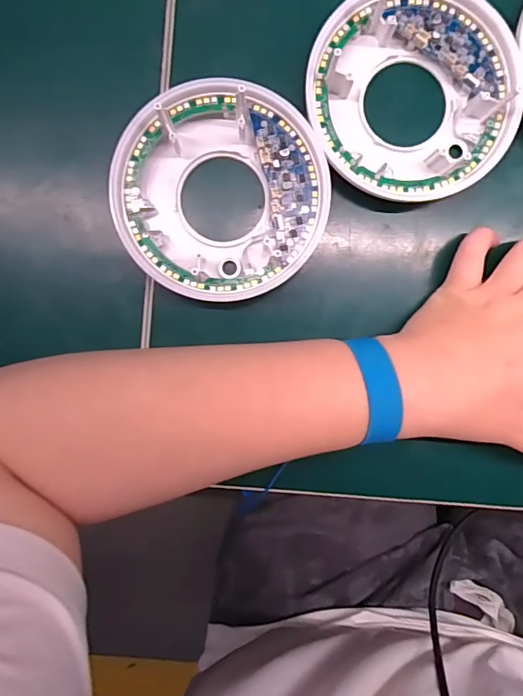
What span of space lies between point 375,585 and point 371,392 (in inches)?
11.01

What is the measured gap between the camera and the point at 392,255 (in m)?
0.325

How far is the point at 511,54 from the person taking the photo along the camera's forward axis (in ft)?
0.969

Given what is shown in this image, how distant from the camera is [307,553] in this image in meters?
0.467

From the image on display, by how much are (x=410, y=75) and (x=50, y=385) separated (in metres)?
0.294

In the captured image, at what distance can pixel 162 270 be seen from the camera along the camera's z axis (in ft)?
1.002

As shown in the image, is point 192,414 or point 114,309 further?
point 114,309

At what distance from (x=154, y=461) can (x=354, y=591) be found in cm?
28.8

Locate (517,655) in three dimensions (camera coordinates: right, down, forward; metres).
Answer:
(0.210, 0.251, 0.403)

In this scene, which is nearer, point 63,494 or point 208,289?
point 63,494

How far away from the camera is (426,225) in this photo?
1.059ft

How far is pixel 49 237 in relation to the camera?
1.073ft

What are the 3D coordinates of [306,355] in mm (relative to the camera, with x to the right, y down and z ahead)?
(26, 4, 284)

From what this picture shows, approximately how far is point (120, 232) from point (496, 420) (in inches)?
9.75

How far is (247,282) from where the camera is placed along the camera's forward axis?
310 mm

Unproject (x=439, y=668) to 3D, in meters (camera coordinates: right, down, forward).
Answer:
(0.129, 0.232, 0.358)

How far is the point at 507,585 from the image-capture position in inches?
18.27

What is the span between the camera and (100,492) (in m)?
0.267

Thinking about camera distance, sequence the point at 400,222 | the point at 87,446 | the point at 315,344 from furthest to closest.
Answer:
the point at 400,222
the point at 315,344
the point at 87,446

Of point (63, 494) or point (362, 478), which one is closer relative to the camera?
point (63, 494)

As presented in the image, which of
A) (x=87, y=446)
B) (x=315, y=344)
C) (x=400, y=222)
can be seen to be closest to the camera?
(x=87, y=446)

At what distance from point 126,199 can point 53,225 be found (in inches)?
2.28

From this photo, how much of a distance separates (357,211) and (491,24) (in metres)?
0.136
